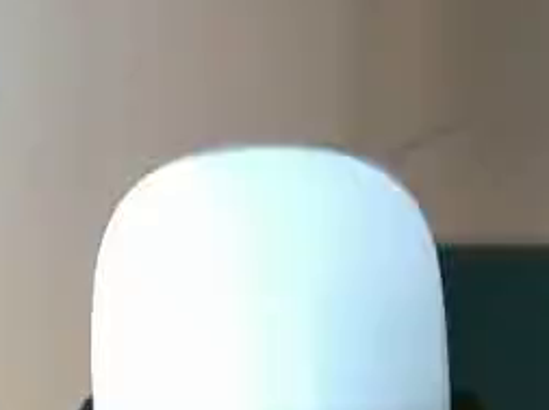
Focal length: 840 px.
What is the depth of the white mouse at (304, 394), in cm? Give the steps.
True size ≈ 5.6 cm
Opposite edges: (94, 394), (448, 394)
Size in pixels = 448 - 94 = 354 px
Distance = focal length · true size / size in pixels = 840 · 5.6 / 354 = 13.3 cm
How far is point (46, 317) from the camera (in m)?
0.26
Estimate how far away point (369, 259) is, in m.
0.13
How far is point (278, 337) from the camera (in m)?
0.13
